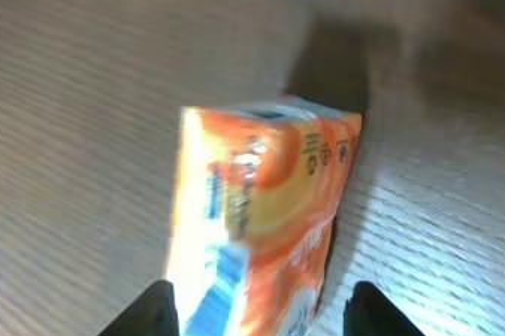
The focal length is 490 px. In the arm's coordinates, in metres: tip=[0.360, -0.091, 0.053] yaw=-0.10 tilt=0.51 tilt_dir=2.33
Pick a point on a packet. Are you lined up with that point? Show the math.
Packet: at (268, 151)
Spot straight below the gripper: (281, 275)
Offset right in the image ≈ -0.001 m
Offset up in the image ≈ 0.030 m
Image right, in the arm's axes = (cos(yaw), sin(yaw)) = (cos(-0.10), sin(-0.10)) = (0.995, -0.100)
Image up, in the arm's axes = (-sin(yaw), cos(yaw)) = (0.100, 0.995)
Move = offset right × image right + offset up × image up = -0.001 × (0.995, -0.100) + 0.030 × (0.100, 0.995) = (0.002, 0.030) m
Target = tip + move = (0.360, -0.091) + (0.002, 0.030) = (0.362, -0.061) m
Distance to move = √(0.002² + 0.030²) = 0.030 m
Lined up (within 0.02 m)? 0.030 ≥ 0.02, so no
